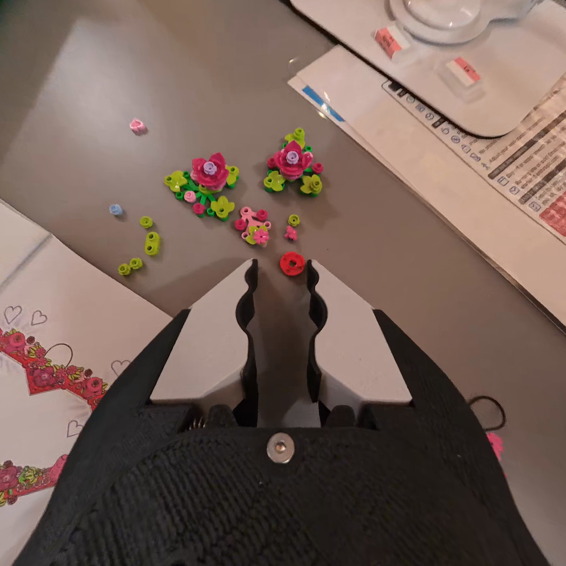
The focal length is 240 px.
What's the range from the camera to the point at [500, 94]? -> Roughly 18.5 centimetres.
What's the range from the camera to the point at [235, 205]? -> Roughly 16.5 centimetres.
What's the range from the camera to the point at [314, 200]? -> Roughly 16.7 centimetres.
